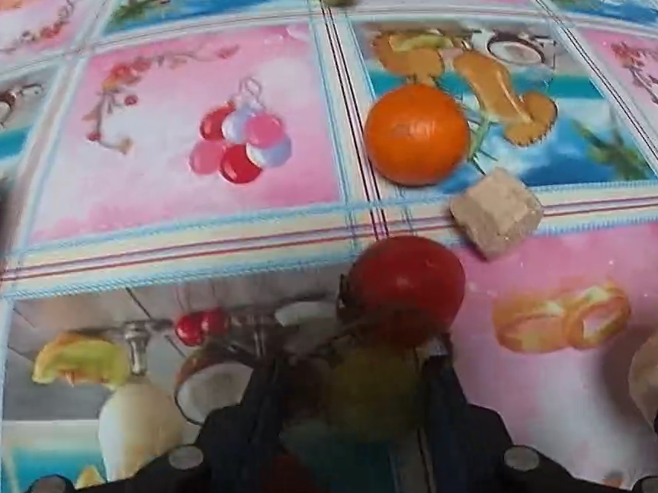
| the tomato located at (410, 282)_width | 29 mm |
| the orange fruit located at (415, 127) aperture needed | 35 mm |
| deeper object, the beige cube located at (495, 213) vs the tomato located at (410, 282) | The beige cube |
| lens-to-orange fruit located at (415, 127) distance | 144 mm |
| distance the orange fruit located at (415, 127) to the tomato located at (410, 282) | 57 mm |
